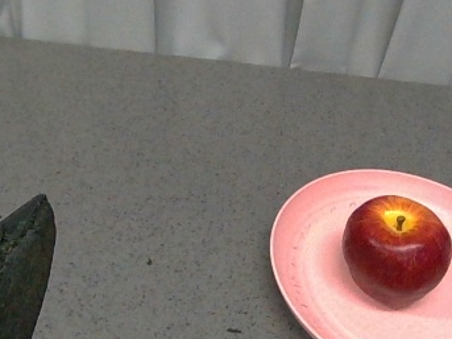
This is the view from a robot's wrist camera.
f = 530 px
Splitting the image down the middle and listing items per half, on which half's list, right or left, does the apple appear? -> Right
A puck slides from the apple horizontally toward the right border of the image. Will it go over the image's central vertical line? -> No
